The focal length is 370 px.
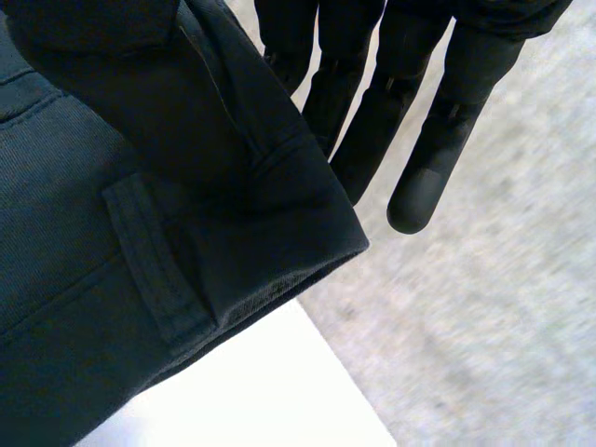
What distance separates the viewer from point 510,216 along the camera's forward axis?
54.7 centimetres

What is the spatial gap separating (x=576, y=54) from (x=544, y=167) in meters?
0.163

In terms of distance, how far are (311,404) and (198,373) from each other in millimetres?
194

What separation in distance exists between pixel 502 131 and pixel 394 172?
0.172 m

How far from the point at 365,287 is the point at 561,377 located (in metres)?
0.304

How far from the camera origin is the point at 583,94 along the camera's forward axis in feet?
1.681

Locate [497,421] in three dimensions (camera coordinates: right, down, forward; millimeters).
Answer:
(307, 304, 549)

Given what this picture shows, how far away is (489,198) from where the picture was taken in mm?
560

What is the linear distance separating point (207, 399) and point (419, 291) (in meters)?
0.369

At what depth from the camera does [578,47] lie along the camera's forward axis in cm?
51.6

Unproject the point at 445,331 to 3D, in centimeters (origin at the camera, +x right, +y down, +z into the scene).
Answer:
(24.2, 17.9, 58.5)

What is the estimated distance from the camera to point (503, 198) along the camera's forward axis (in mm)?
552

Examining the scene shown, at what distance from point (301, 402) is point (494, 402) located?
0.295 m

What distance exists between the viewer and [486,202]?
56.2 centimetres

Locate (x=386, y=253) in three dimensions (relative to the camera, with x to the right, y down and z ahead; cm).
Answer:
(15.6, 5.7, 63.0)

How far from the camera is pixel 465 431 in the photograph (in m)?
0.570

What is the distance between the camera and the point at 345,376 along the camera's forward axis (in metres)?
0.644

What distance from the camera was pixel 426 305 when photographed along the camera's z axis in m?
0.599
